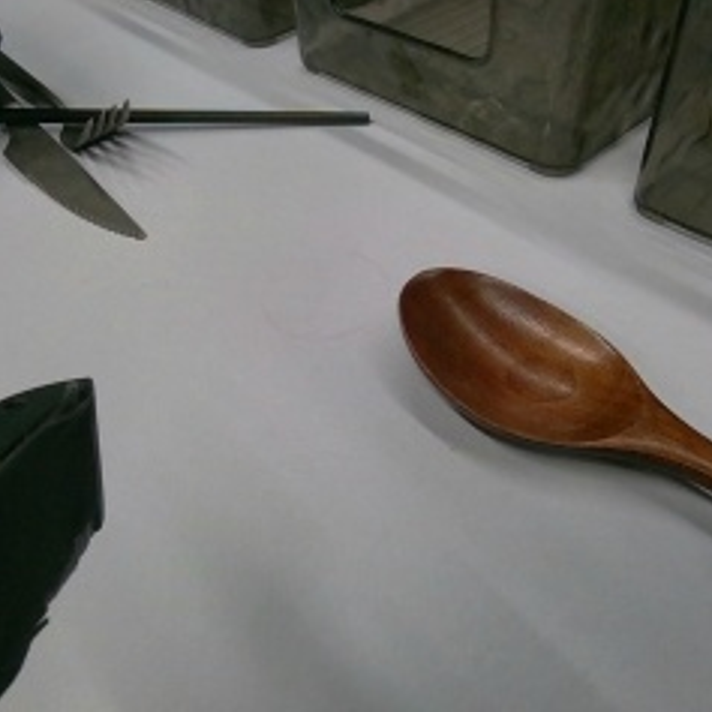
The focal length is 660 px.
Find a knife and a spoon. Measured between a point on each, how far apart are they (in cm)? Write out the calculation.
Knife: pixel (37, 154), depth ≈ 27.4 cm
Spoon: pixel (524, 368), depth ≈ 15.7 cm
Gap in the image plane ≈ 19.3 cm
Depth gap = 27.4 - 15.7 = 11.7 cm
Distance = √(gap in the image plane² + depth gap²) = √(19.3² + 11.7²) = 22.6 cm
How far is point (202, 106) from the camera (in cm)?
29.1
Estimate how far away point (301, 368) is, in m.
0.180
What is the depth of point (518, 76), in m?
0.215
